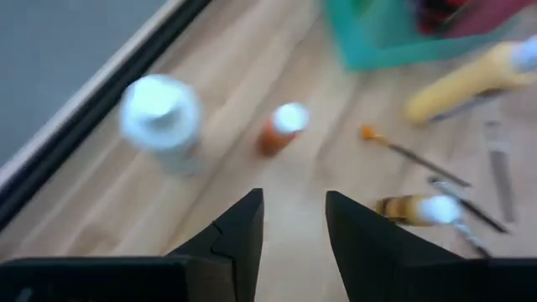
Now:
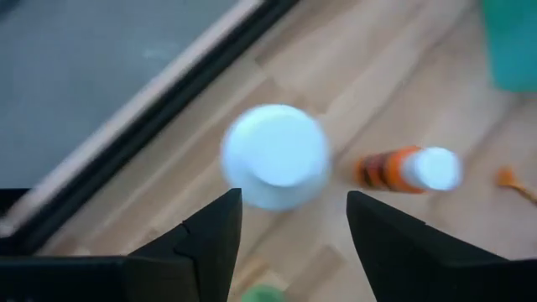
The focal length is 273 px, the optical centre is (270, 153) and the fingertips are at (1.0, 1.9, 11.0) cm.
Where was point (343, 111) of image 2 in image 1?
[239, 101]
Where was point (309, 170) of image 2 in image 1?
[174, 103]
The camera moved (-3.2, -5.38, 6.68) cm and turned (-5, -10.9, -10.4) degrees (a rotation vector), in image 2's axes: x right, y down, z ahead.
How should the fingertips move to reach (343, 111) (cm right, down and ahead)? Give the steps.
In image 1: (239, 101)
Lens distortion: small
Corrected for the turn = (239, 101) rotated by (5, 10.9, 10.4) degrees = (303, 76)
Disparity in x = 303 − 343 = -40 px
Pixels from centre = 303 − 270 = 33 px
Depth = (focal length × move right − pixels from centre × move ahead) ÷ disparity = (273 × (-3.2) − 33 × 6.68) ÷ (-40) = (-873.6 − 220.44) ÷ (-40) = -1094.04 ÷ (-40) = 27.4 cm
Right of the camera = (x − centre x) × depth ÷ focal length = (343 − 270) × 27.4 ÷ 273 = 7.3 cm
Down from the camera = (y − centre y) × depth ÷ focal length = (111 − 153) × 27.4 ÷ 273 = -4.2 cm
Offset = (right, down, depth) − fingertips = (7.3, -4.2, 27.4) − (1.0, 1.9, 11.0) = (6.3, -6.1, 16.4) cm
If I closed now, would that point be between the fingertips? no
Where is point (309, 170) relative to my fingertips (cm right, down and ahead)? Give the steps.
In image 1: (174, 103)
Lens distortion: small
Corrected for the turn = (174, 103) rotated by (5, 10.9, 10.4) degrees = (240, 69)
Disparity in y = 69 − 170 = -101 px
Pixels from centre = 69 − 153 = -84 px
Depth = (focal length × move down − pixels from centre × move ahead) ÷ disparity = (273 × (-5.38) − (-84) × 6.68) ÷ (-101) = (-1468.74 − (-561.12)) ÷ (-101) = -907.62 ÷ (-101) = 9.0 cm
Right of the camera = (x − centre x) × depth ÷ focal length = (309 − 270) × 9.0 ÷ 273 = 1.3 cm
Down from the camera = (y − centre y) × depth ÷ focal length = (170 − 153) × 9.0 ÷ 273 = 0.6 cm
Offset = (right, down, depth) − fingertips = (1.3, 0.6, 9.0) − (1.0, 1.9, 11.0) = (0.3, -1.3, -2.0) cm
If I closed now, would that point be between the fingertips? no
